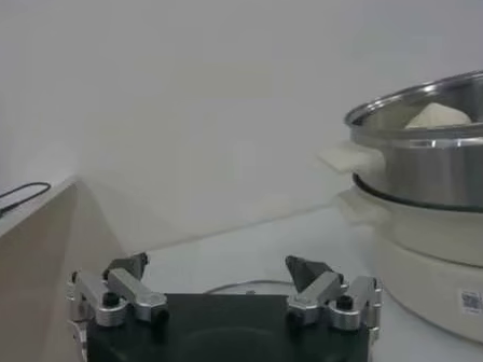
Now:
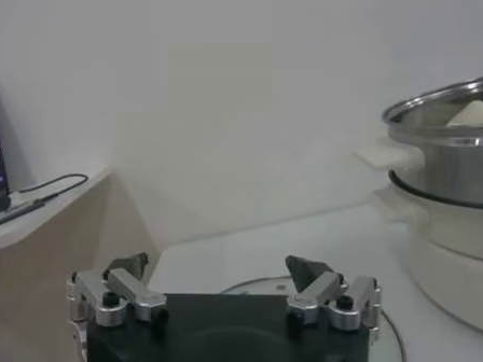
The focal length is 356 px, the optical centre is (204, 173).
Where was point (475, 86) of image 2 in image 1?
[433, 89]
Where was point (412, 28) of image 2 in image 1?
[373, 32]
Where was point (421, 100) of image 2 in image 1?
[381, 103]
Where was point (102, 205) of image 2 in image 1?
[68, 213]
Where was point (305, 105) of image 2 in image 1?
[272, 108]
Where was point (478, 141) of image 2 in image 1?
[434, 143]
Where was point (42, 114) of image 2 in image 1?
[2, 120]
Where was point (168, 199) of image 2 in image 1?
[137, 206]
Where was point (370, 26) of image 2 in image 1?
[333, 30]
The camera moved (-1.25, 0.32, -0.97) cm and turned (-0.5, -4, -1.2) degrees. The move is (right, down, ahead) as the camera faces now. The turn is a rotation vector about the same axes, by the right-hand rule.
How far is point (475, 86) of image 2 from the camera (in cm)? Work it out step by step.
Match in image 1: (433, 89)
Lens distortion: small
With the camera's turn undone = (433, 89) rotated by (0.5, 4, 1.2) degrees = (472, 87)
Disparity in x = 472 - 475 = -3 px, too small to triangulate
Depth ≈ 45.7 cm
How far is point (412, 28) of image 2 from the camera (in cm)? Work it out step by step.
Match in image 1: (373, 32)
Lens distortion: small
With the camera's turn undone = (373, 32) rotated by (0.5, 4, 1.2) degrees = (408, 27)
Disparity in x = 408 - 412 = -4 px, too small to triangulate
Depth ≈ 61.5 cm
